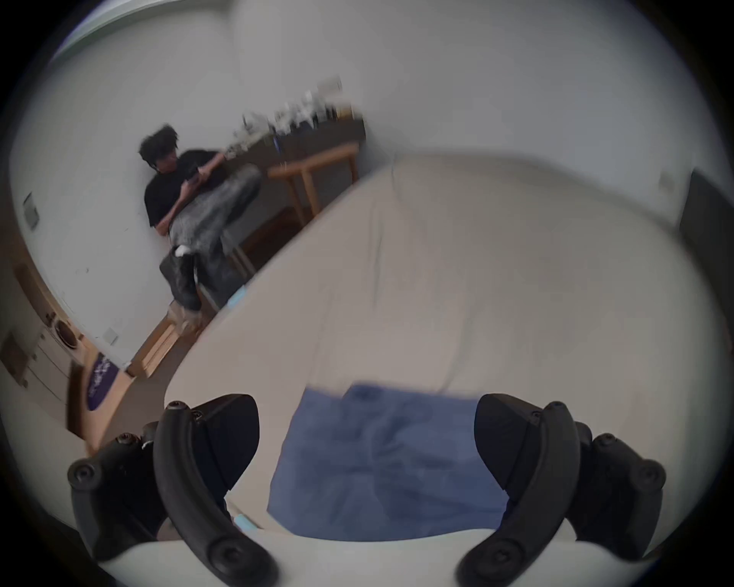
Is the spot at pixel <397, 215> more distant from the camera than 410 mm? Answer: yes
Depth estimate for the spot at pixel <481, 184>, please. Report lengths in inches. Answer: 26.7 in
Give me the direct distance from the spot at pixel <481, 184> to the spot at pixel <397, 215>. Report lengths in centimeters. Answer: 42.3 cm
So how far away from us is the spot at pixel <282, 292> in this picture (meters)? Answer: 0.401 m
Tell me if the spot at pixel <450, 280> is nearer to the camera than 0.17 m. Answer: no
